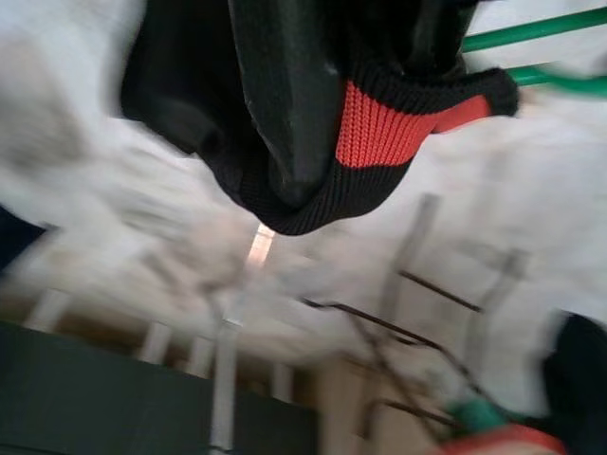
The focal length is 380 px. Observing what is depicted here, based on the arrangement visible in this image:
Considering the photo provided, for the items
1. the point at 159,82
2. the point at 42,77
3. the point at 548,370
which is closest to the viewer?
the point at 159,82

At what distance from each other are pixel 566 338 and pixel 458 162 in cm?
54.2

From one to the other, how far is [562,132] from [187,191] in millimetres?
967

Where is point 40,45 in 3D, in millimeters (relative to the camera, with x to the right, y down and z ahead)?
(-577, -415, 826)

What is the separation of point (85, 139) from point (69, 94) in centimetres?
10.9

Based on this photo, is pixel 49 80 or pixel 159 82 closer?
pixel 159 82

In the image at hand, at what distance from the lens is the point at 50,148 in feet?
3.124

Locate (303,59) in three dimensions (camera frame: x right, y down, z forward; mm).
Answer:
(0, -35, 76)

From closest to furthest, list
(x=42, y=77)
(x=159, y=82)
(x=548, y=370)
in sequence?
(x=159, y=82)
(x=548, y=370)
(x=42, y=77)

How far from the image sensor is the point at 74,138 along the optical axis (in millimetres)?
935

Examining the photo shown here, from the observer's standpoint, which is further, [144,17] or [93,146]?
[93,146]

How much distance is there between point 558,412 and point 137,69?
0.578m

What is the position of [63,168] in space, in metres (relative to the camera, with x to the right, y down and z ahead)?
(-0.629, -0.174, 0.986)

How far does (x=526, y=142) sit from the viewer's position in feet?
3.061

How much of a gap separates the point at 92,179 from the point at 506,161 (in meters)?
1.088

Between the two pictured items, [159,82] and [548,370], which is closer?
[159,82]

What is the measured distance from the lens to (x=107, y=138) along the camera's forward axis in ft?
3.061

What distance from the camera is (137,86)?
164 mm

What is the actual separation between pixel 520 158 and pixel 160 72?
40.16 inches

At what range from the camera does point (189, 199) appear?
3.447 feet

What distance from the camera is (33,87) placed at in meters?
0.872

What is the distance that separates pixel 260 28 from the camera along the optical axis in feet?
0.247

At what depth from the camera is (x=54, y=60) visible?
84.1 centimetres
